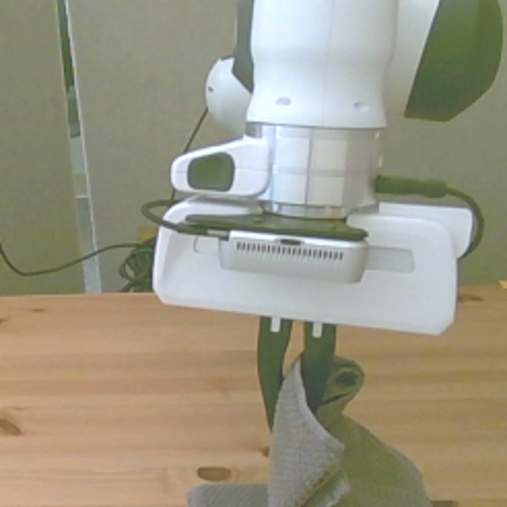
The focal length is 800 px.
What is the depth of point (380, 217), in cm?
49.6
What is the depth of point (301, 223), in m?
0.497
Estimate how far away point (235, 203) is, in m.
0.507
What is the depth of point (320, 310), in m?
0.524
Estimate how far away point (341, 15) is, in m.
0.446
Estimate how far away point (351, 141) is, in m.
0.470
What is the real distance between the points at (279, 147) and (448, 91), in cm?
14.4
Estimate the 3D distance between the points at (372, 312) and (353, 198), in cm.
7.6
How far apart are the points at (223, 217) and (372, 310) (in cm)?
11.3
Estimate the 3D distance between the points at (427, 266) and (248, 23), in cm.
19.5
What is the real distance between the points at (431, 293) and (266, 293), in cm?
10.4
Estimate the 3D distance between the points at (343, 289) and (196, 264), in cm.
9.8
